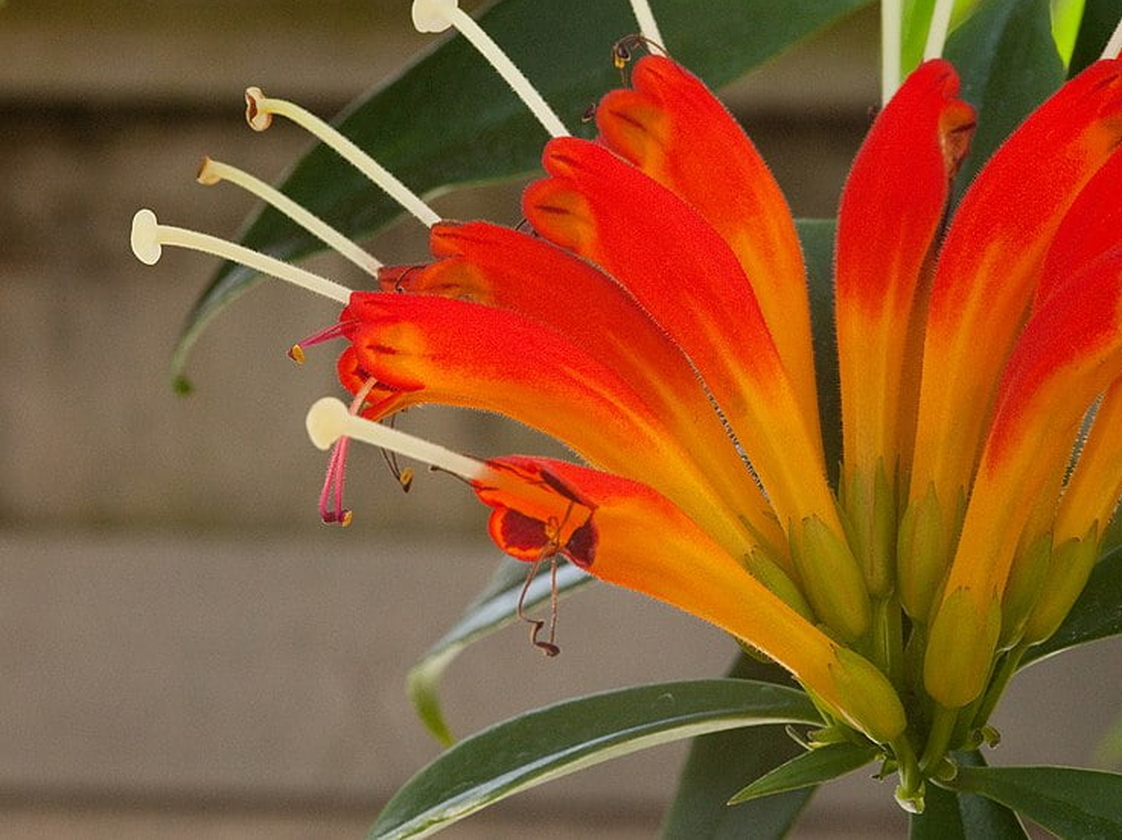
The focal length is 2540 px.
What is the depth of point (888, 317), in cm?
31.2
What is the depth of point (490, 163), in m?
0.382
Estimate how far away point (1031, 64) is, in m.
0.369
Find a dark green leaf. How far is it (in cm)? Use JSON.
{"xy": [561, 61], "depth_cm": 39.1}
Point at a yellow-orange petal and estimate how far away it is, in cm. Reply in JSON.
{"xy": [675, 574], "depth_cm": 29.6}
